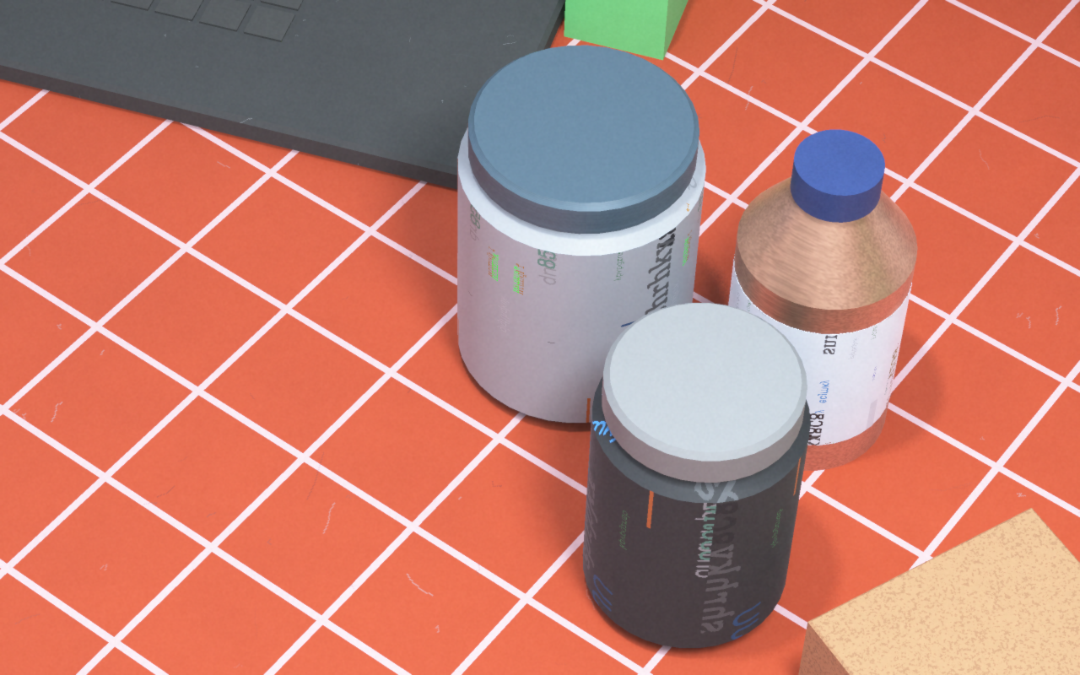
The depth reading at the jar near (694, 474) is 0.867 m.
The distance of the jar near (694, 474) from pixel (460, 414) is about 0.159 m.
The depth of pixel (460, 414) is 1.005 m.
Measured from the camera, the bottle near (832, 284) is 0.923 m away.
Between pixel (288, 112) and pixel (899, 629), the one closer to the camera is pixel (899, 629).
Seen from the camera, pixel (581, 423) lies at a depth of 1.004 m.
